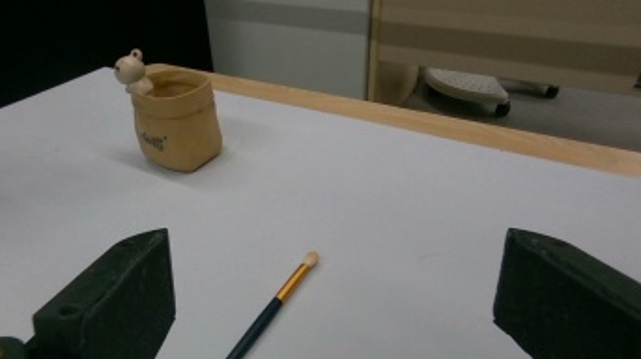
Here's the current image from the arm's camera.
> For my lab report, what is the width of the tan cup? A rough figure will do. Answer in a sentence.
The width across the tan cup works out to 77 mm.
